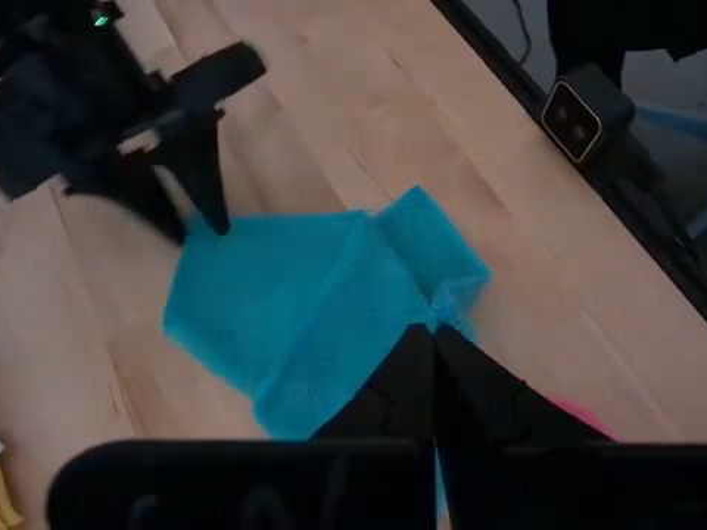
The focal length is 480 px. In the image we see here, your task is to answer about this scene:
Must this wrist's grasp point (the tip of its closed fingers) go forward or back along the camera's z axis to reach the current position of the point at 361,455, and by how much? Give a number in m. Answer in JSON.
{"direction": "back", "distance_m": 0.074}

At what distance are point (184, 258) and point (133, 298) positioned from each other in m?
0.048

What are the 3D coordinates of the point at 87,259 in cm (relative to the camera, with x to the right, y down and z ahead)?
(-19.3, -0.4, 36.3)

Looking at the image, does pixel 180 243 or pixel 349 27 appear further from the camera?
pixel 349 27

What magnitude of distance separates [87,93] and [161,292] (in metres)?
0.143

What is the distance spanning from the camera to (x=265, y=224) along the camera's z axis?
0.339m

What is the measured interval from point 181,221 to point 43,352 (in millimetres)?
130

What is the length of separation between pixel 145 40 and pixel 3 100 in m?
0.240

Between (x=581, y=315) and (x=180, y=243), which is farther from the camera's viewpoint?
(x=180, y=243)

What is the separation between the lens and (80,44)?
249 mm

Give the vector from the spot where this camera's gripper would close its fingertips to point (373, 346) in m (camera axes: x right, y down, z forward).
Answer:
(-0.007, 0.030, 0.186)

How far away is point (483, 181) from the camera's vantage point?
333mm

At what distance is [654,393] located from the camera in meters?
0.266

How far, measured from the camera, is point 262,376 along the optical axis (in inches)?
11.79

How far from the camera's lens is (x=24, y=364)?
1.118 feet

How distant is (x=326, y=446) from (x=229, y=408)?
0.292 meters

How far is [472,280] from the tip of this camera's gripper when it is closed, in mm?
198

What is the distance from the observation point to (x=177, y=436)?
1.005ft

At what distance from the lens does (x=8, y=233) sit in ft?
1.254

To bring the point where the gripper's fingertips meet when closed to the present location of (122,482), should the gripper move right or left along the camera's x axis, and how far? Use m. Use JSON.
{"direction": "left", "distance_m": 0.036}

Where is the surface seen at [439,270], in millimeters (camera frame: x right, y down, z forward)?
(56, 3, 307)

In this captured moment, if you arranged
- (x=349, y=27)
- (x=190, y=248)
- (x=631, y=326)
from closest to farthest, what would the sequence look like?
(x=631, y=326)
(x=190, y=248)
(x=349, y=27)

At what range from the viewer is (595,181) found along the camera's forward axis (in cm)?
31.5

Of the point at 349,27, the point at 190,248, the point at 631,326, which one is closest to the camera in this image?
the point at 631,326

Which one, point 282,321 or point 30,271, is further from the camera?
point 30,271

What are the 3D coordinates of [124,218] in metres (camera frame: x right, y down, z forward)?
(-0.170, -0.035, 0.370)

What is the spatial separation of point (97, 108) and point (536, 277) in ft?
0.880
